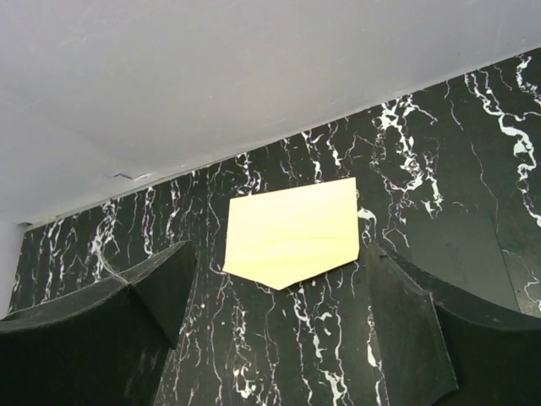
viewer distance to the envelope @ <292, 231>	22.1 inches
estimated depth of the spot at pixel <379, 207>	20.2 inches
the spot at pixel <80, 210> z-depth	32.5 inches
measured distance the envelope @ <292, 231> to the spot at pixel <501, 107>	13.5 inches
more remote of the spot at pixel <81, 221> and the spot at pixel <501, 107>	The spot at pixel <81, 221>
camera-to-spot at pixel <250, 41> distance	19.1 inches
